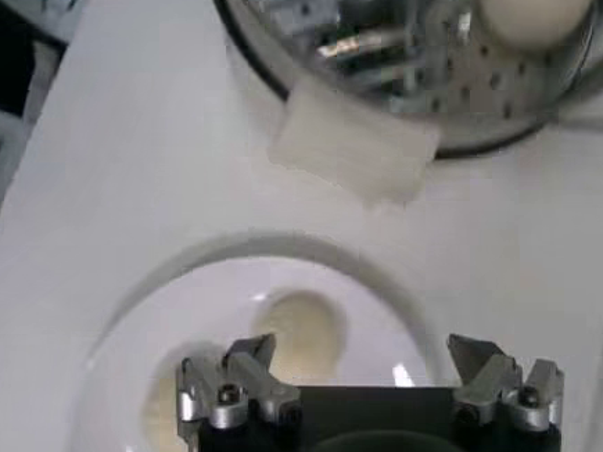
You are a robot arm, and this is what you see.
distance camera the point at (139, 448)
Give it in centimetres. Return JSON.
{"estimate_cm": 37.8}
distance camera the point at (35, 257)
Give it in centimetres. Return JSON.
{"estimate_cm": 40.2}
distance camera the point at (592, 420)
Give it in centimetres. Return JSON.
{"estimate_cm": 41.4}
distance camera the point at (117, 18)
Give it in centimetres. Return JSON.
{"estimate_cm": 43.6}
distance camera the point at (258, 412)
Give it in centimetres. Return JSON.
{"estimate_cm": 15.2}
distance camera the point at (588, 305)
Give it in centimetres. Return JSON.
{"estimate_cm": 42.7}
